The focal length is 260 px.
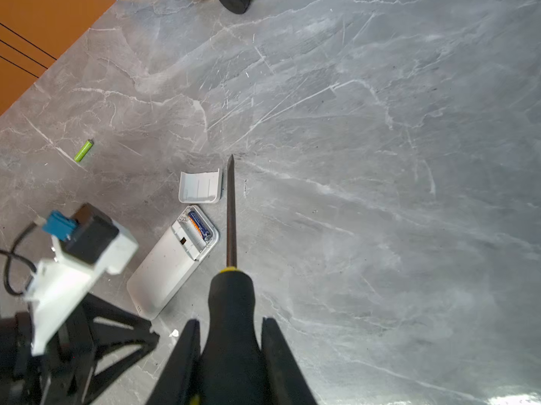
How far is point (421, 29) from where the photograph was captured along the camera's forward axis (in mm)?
246

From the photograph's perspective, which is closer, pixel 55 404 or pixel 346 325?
pixel 55 404

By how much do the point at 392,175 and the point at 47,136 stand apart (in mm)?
610

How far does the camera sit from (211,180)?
296mm

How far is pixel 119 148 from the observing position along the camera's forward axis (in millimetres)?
364

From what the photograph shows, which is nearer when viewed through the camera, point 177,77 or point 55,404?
point 55,404

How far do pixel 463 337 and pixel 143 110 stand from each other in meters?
0.42

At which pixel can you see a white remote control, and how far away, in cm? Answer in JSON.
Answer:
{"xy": [168, 265], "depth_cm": 28.1}

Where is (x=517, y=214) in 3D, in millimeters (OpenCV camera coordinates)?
(166, 6, 205)

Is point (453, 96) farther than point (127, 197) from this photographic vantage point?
No

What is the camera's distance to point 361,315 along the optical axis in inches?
8.84

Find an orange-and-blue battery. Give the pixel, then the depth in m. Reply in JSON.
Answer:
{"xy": [198, 226], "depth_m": 0.278}

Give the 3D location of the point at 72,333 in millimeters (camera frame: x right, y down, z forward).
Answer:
(-148, 92, 175)

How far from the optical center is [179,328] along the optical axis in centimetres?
28.0

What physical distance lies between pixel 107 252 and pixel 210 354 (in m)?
0.14

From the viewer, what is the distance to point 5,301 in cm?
40.5

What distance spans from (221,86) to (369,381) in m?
0.32

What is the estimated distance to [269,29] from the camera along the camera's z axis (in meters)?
0.30

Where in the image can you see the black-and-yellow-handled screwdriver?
(231, 210)

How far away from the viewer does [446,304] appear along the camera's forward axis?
209 millimetres
